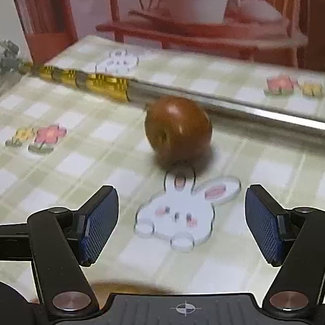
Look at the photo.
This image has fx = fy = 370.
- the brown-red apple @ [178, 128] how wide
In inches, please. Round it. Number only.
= 3
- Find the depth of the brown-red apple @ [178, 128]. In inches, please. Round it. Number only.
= 16
